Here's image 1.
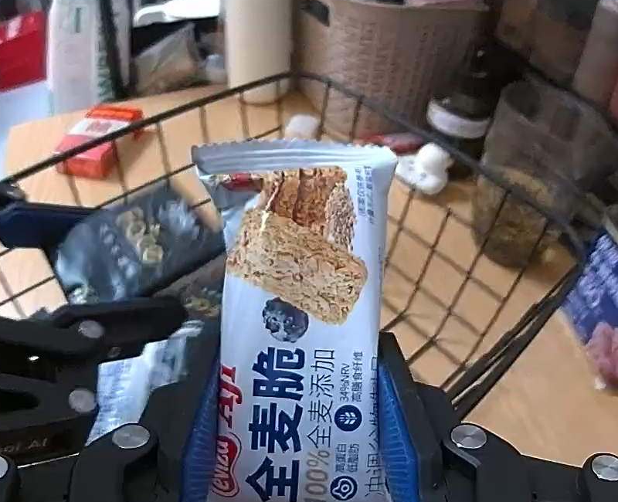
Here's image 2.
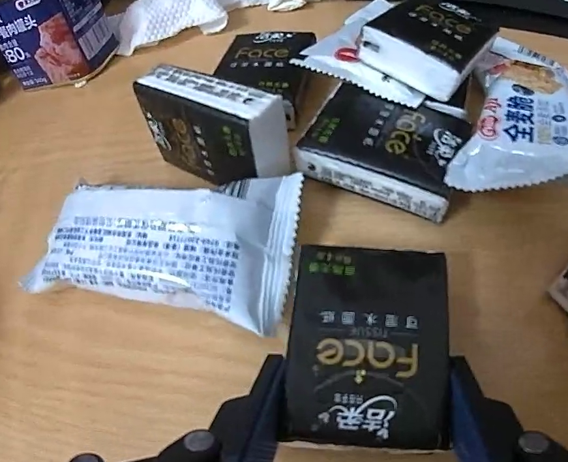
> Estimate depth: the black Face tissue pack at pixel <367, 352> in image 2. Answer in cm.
The camera is 10.4 cm from the black Face tissue pack at pixel <367, 352> in image 2.
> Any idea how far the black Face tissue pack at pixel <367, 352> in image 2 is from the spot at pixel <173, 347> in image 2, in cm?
It's about 7.1 cm.
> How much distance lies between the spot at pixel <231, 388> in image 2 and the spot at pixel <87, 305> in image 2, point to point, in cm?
Roughly 7.2 cm.
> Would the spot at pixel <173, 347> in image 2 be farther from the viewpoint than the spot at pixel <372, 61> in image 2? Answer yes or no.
No
